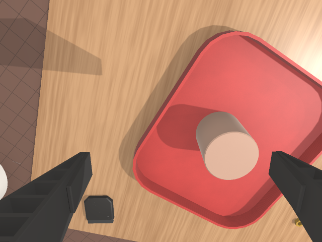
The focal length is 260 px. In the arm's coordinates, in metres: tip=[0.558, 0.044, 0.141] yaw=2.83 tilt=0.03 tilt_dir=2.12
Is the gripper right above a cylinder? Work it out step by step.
Cylinder: pixel (226, 146)
Where the gripper would land: (168, 93)
Offset right in the image ≈ 0.051 m
Offset up in the image ≈ -0.035 m
Image right, in the arm's axes = (cos(yaw), sin(yaw)) = (cos(2.83), sin(2.83)) = (-0.952, 0.307)
Image up, in the arm's axes = (-sin(yaw), cos(yaw)) = (-0.307, -0.952)
Move = offset right × image right + offset up × image up = 0.051 × (-0.952, 0.307) + (-0.035) × (-0.307, -0.952) = (-0.038, 0.049) m
Target = tip + move = (0.558, 0.044) + (-0.038, 0.049) = (0.520, 0.093) m
Length of the move = √((-0.038)² + 0.049²) = 0.062 m
Lined up (within 0.02 m)? 0.062 ≥ 0.02, so no
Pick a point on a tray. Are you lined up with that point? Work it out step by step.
Tray: pixel (256, 102)
Where the gripper would land: (168, 93)
Offset right in the image ≈ 0.097 m
Offset up in the image ≈ -0.011 m
Image right, in the arm's axes = (cos(yaw), sin(yaw)) = (cos(2.83), sin(2.83)) = (-0.952, 0.307)
Image up, in the arm's axes = (-sin(yaw), cos(yaw)) = (-0.307, -0.952)
Move = offset right × image right + offset up × image up = 0.097 × (-0.952, 0.307) + (-0.011) × (-0.307, -0.952) = (-0.089, 0.040) m
Target = tip + move = (0.558, 0.044) + (-0.089, 0.040) = (0.469, 0.084) m
Length of the move = √((-0.089)² + 0.040²) = 0.098 m
Lined up (within 0.02 m)? 0.098 ≥ 0.02, so no
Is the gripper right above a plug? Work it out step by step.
Plug: pixel (99, 209)
Where the gripper would land: (168, 93)
Offset right in the image ≈ -0.088 m
Offset up in the image ≈ -0.149 m
Image right, in the arm's axes = (cos(yaw), sin(yaw)) = (cos(2.83), sin(2.83)) = (-0.952, 0.307)
Image up, in the arm's axes = (-sin(yaw), cos(yaw)) = (-0.307, -0.952)
Move = offset right × image right + offset up × image up = -0.088 × (-0.952, 0.307) + (-0.149) × (-0.307, -0.952) = (0.130, 0.115) m
Target = tip + move = (0.558, 0.044) + (0.130, 0.115) = (0.688, 0.159) m
Length of the move = √(0.130² + 0.115²) = 0.174 m
Lined up (within 0.02 m)? 0.174 ≥ 0.02, so no
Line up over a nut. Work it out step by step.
Nut: pixel (298, 222)
Where the gripper would land: (168, 93)
Offset right in the image ≈ 0.173 m
Offset up in the image ≈ -0.179 m
Image right, in the arm's axes = (cos(yaw), sin(yaw)) = (cos(2.83), sin(2.83)) = (-0.952, 0.307)
Image up, in the arm's axes = (-sin(yaw), cos(yaw)) = (-0.307, -0.952)
Move = offset right × image right + offset up × image up = 0.173 × (-0.952, 0.307) + (-0.179) × (-0.307, -0.952) = (-0.110, 0.224) m
Target = tip + move = (0.558, 0.044) + (-0.110, 0.224) = (0.448, 0.268) m
Length of the move = √((-0.110)² + 0.224²) = 0.250 m
Lined up before moving (within 0.02 m)? 0.250 ≥ 0.02, so no
